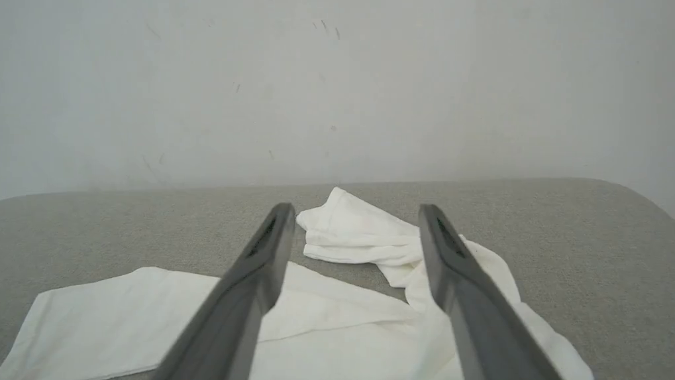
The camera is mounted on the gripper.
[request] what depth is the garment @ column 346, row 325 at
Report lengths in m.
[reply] 0.245
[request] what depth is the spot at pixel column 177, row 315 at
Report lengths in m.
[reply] 0.291
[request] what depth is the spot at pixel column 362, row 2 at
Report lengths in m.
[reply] 0.451
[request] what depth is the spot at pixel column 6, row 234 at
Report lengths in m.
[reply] 0.461
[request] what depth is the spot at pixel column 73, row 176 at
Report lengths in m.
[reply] 0.727
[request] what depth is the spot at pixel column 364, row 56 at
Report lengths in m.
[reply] 0.493
